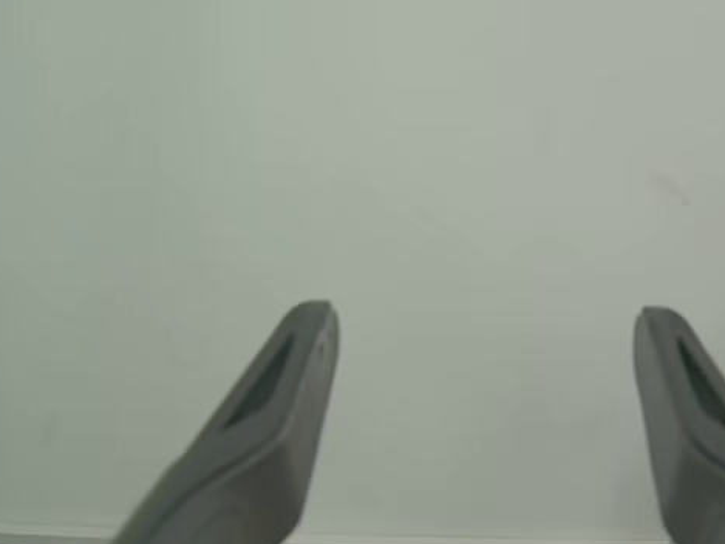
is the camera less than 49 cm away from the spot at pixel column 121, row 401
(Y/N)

N

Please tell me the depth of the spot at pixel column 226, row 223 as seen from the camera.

Estimated at 70.5 cm.

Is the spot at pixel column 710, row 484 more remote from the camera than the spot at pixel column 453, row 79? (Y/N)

N

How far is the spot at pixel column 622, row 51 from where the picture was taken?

It's roughly 55.8 cm from the lens.

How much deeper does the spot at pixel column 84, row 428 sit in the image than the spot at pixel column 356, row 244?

15.9 cm behind.

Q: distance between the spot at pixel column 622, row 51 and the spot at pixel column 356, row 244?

~27.9 cm

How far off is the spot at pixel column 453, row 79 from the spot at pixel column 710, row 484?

Looks like 55.9 cm.

